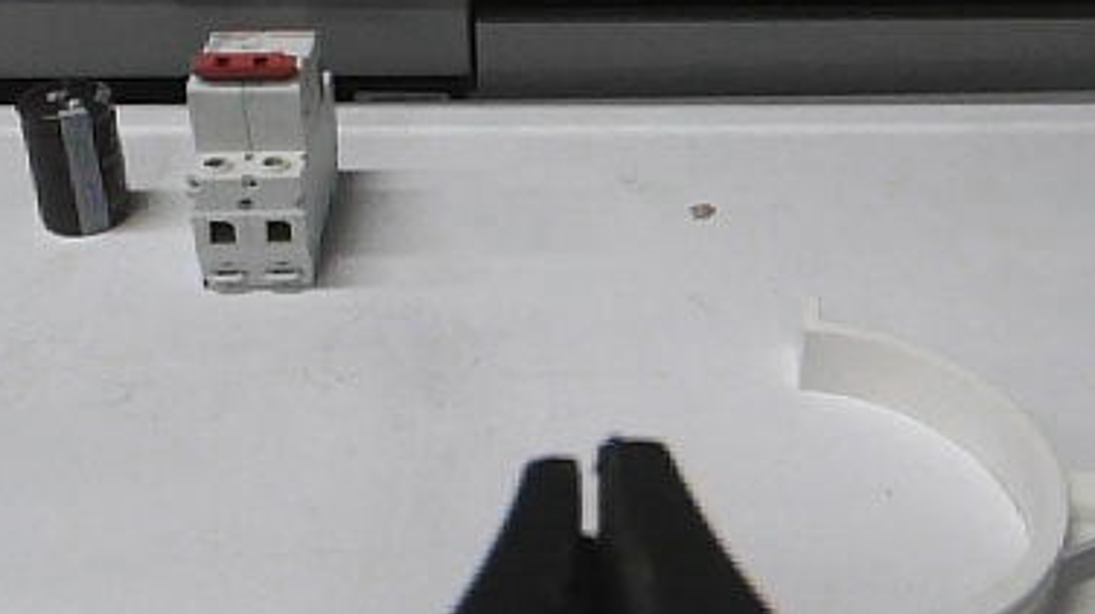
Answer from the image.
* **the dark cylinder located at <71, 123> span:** 53 mm.
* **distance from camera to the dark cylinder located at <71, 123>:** 476 mm.
